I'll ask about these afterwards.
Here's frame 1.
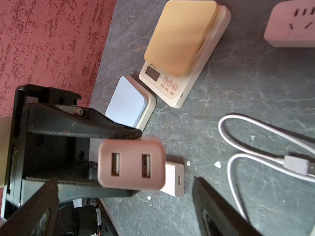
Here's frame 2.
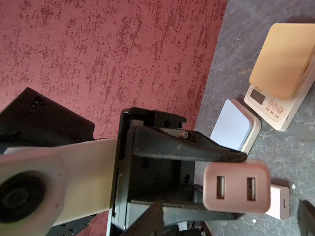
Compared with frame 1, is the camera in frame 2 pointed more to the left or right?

left

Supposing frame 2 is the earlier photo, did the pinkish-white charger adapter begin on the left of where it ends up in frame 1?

no

